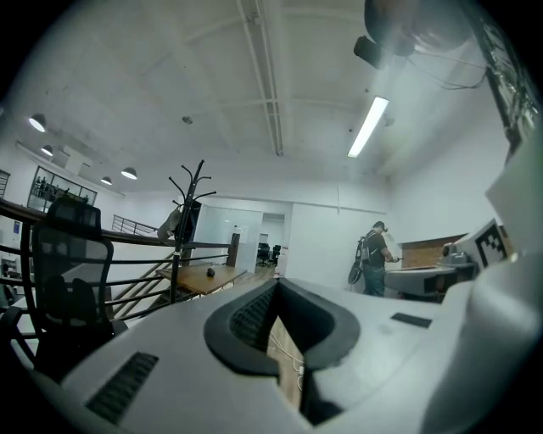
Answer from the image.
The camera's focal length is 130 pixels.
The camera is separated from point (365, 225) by 260.7 centimeters.
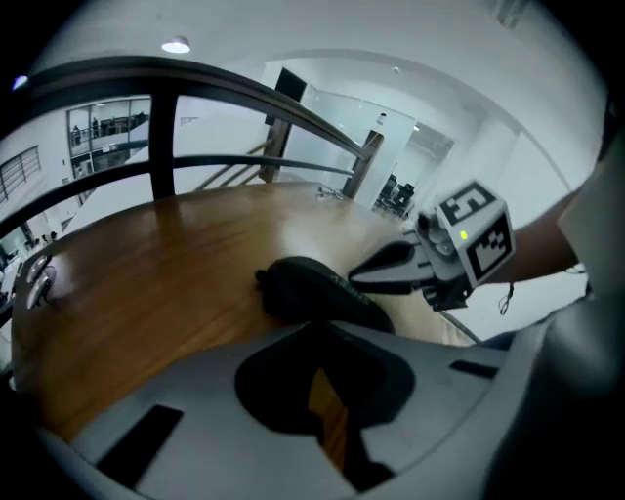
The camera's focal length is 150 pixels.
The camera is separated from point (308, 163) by 70.6 centimeters.
